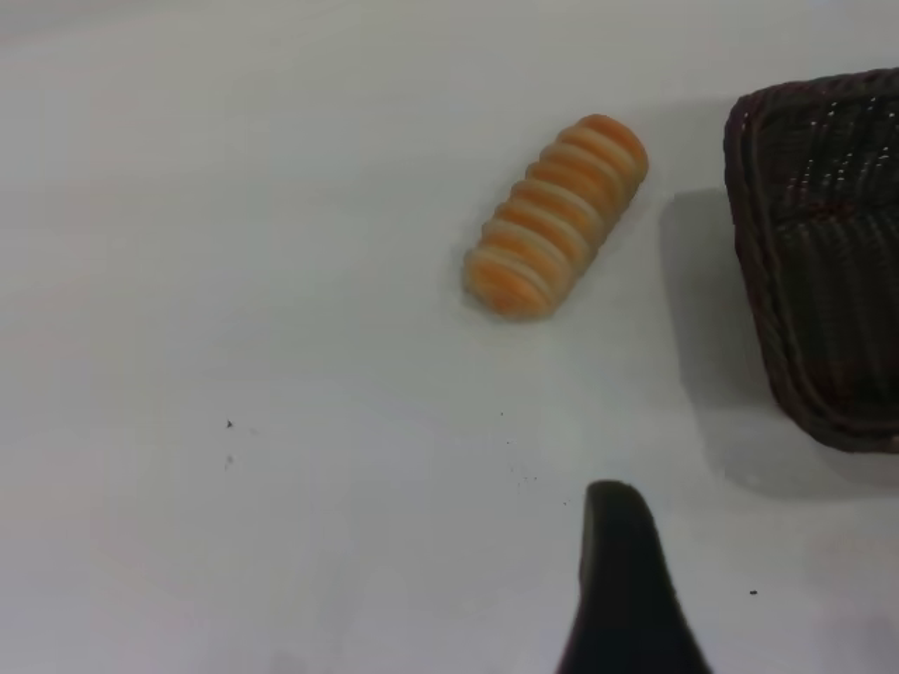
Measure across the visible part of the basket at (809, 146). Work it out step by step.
Physical size: about 18.9 cm
Edge pixels: (811, 82), (811, 435)
Apparent size = 435 - 82 = 353 px
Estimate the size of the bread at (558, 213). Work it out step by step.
Physical size: about 14.2 cm
Edge pixels: (490, 309), (622, 125)
Apparent size = sqrt((622 - 490)^2 + (309 - 125)^2) = 226 px
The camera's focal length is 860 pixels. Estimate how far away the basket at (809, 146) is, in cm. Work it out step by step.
Distance from the camera = focal length * physical size / apparent size = 860 * 18.9 / 353 = 46.0 cm
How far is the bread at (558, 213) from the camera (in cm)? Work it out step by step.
Distance from the camera = focal length * physical size / apparent size = 860 * 14.2 / 226 = 54.0 cm
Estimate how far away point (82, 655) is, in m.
0.440
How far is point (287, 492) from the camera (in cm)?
47.6
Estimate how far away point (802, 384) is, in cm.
42.0
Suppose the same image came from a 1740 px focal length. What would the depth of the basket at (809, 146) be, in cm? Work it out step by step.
Distance from the camera = focal length * physical size / apparent size = 1740 * 18.9 / 353 = 93.2 cm
